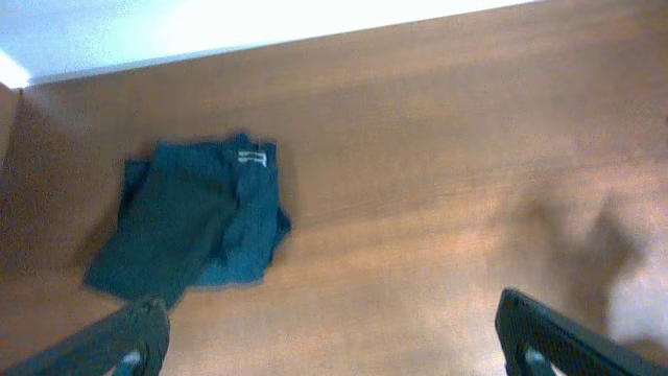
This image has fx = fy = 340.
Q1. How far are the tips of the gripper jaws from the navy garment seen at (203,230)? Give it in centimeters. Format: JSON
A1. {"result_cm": 43.2}

